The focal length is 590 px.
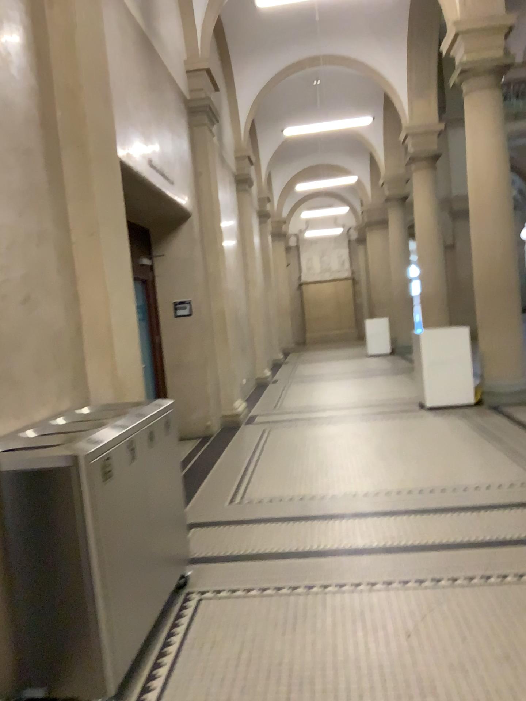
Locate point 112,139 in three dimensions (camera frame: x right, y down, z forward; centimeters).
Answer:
(-99, -136, 382)

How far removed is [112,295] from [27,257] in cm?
69

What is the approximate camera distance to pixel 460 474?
4.57 m

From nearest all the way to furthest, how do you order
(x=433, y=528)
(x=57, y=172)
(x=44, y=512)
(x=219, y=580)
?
(x=44, y=512)
(x=219, y=580)
(x=57, y=172)
(x=433, y=528)

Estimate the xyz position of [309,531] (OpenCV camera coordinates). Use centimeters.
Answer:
(29, 118, 380)

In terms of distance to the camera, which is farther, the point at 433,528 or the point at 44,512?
the point at 433,528

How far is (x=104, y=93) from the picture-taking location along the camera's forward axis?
3.76 meters

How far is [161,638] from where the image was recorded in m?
2.59

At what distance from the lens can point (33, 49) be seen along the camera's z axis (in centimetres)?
316

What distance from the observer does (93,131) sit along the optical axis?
3.64m

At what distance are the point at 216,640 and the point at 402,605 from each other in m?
0.89

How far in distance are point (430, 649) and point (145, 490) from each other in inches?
54.0

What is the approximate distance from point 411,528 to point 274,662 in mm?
1571

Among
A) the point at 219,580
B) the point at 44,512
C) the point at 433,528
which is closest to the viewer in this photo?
the point at 44,512

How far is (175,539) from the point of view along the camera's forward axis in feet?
9.88

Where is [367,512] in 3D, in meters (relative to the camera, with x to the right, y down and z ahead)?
(0.71, 1.13, 4.06)

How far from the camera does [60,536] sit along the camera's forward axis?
2.06m

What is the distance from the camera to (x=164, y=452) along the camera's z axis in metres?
2.93

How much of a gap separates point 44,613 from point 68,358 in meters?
1.50

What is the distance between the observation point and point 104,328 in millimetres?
3508

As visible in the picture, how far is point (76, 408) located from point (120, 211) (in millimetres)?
1295

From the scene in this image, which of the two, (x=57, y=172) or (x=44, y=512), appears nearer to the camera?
(x=44, y=512)
